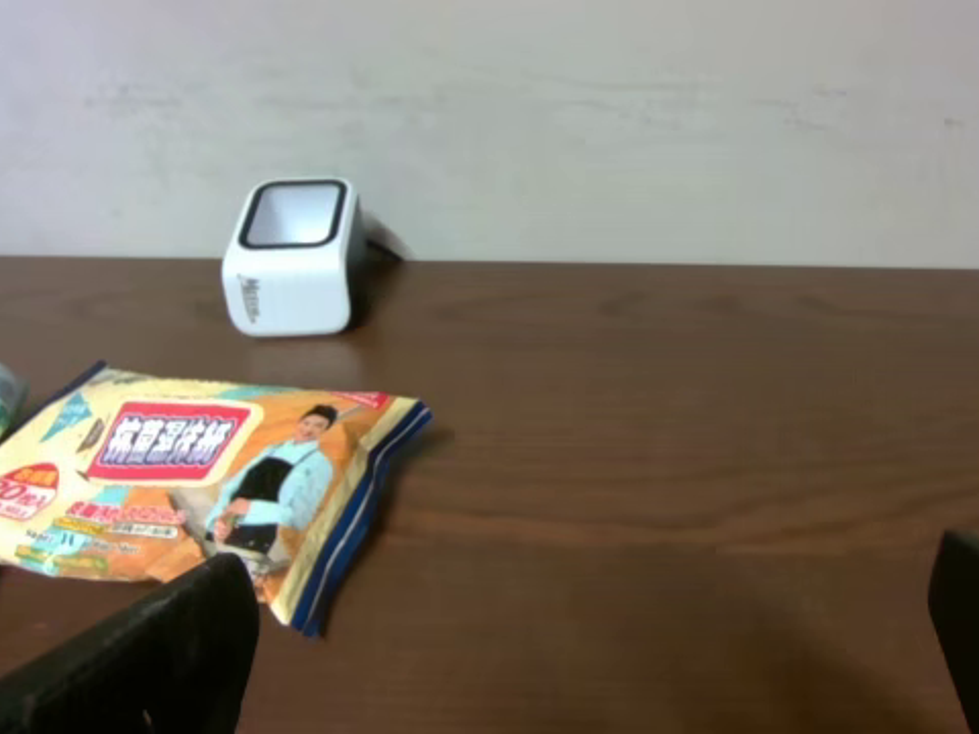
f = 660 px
Suppose the white barcode scanner at (296, 251) is slid to the right in the camera's view while the gripper stays still. Relative to the gripper, is the white barcode scanner at (296, 251) moving toward it or away from it? toward it
If the image were rotated a full 360 degrees, which side would the white barcode scanner at (296, 251) be on, left or right? left
